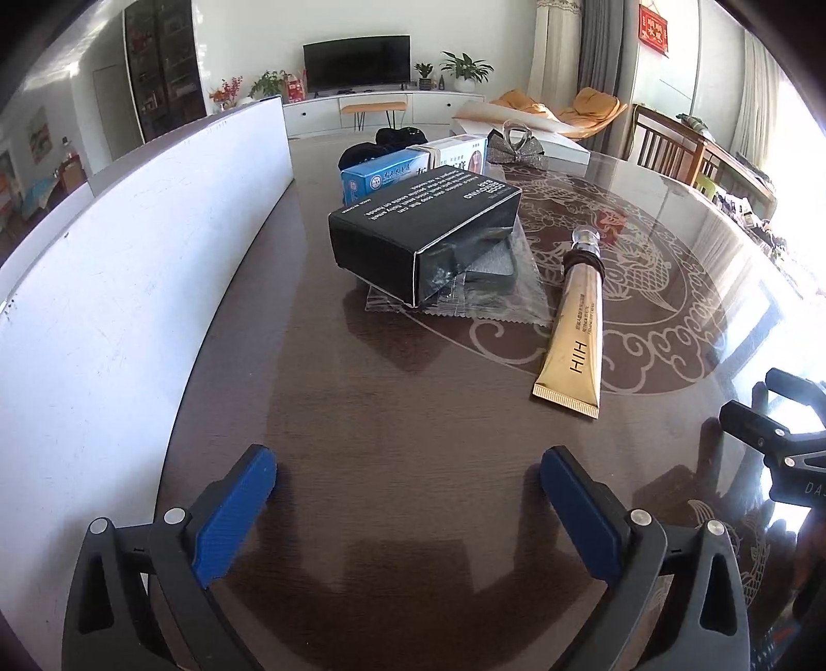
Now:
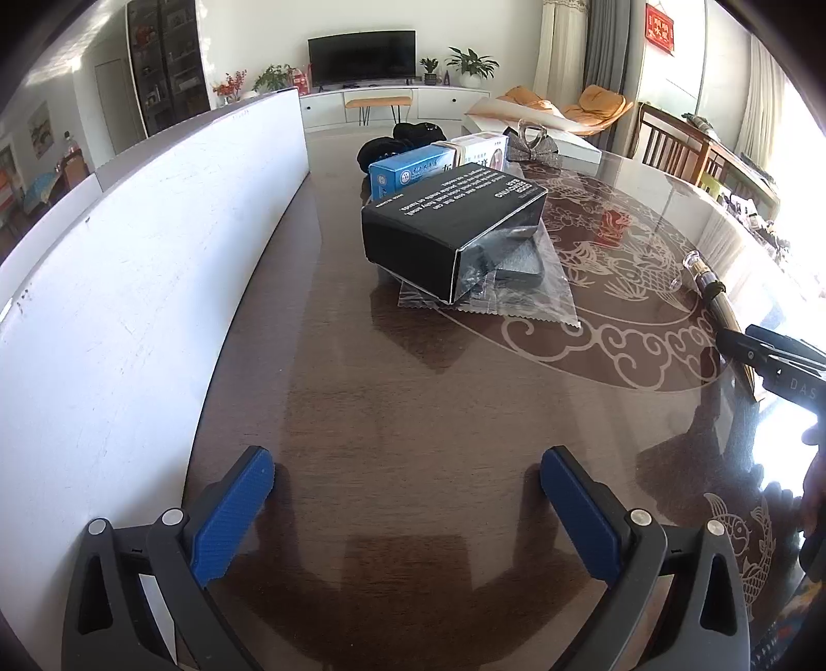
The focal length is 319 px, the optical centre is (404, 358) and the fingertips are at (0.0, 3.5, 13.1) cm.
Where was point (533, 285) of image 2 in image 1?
[505, 286]
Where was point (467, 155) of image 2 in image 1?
[443, 157]
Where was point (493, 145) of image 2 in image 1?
[471, 147]
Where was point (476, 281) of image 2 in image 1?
[444, 283]
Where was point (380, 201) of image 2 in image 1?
[348, 206]
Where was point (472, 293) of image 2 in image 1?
[440, 296]
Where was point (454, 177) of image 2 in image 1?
[425, 180]
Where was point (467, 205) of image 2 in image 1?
[433, 208]
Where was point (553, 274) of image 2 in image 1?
[528, 275]
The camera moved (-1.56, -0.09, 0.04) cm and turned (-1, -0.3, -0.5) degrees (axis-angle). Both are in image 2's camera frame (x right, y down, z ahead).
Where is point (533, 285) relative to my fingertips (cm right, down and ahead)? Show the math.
Match in image 1: (505, 286)
Lens distortion: too large to triangulate
Depth ≈ 16.4 cm
Right of the camera ≈ 7.2 cm
Down from the camera ≈ -4.1 cm
Offset = (right, down, depth) − fingertips = (7.2, -4.1, 16.4) − (0.0, 3.5, 13.1) = (7.2, -7.6, 3.3) cm
Between the fingers? no
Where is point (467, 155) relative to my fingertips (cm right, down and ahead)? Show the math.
Match in image 1: (443, 157)
Lens distortion: too large to triangulate
Depth ≈ 19.4 cm
Right of the camera ≈ 4.6 cm
Down from the camera ≈ -14.8 cm
Offset = (right, down, depth) − fingertips = (4.6, -14.8, 19.4) − (0.0, 3.5, 13.1) = (4.6, -18.3, 6.3) cm
Between the fingers? no
